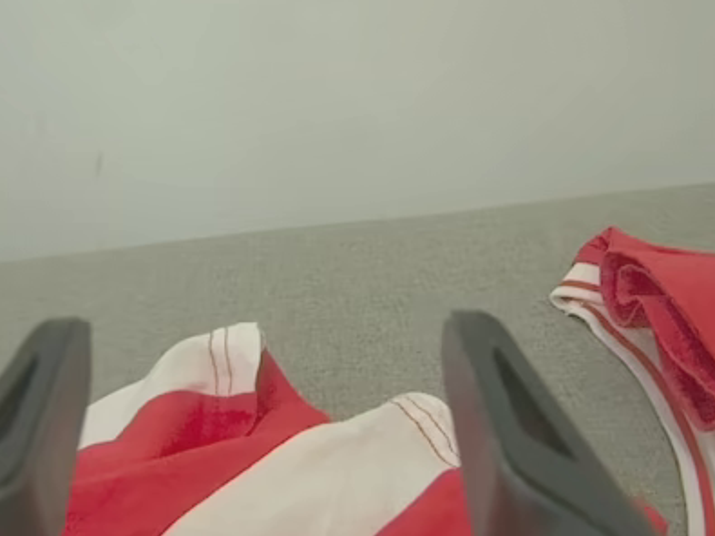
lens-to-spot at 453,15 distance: 58.4 centimeters
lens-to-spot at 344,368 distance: 33.2 centimeters
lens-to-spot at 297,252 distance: 43.1 centimeters
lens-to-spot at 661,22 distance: 59.2 centimeters
